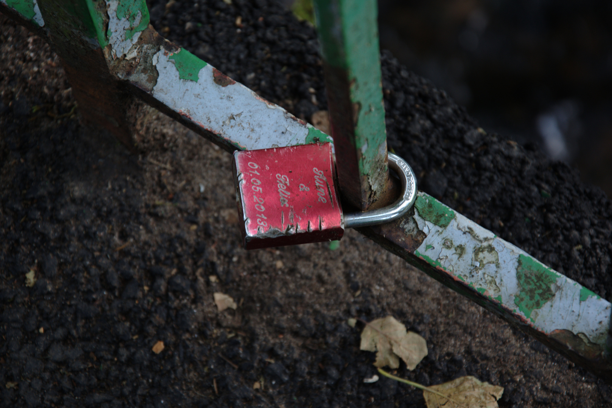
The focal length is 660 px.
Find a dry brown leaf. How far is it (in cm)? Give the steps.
Position in the image: (393, 343)
Edges: (363, 331), (424, 356)
Size in the image = sqrt((424 - 363)**2 + (356 - 331)**2) = 66 px
Physical size ~ 3.4 cm
Depth = focal length * physical size / size in the image = 660 * 3.4 / 66 = 34.0 cm
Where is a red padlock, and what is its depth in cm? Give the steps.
Position in the image: (303, 196)
Edges: (236, 196), (415, 198)
Size in the image = sqrt((415 - 236)**2 + (198 - 196)**2) = 179 px
Physical size ~ 6.7 cm
Depth = focal length * physical size / size in the image = 660 * 6.7 / 179 = 24.7 cm
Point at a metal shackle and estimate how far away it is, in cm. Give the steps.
Position in the image: (393, 207)
Edges: (357, 227), (413, 172)
Size in the image = sqrt((413 - 357)**2 + (227 - 172)**2) = 78 px
Physical size ~ 3.0 cm
Depth = focal length * physical size / size in the image = 660 * 3.0 / 78 = 25.4 cm
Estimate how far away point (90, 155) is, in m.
0.364
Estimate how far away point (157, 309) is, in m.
0.342
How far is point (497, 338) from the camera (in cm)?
34.4
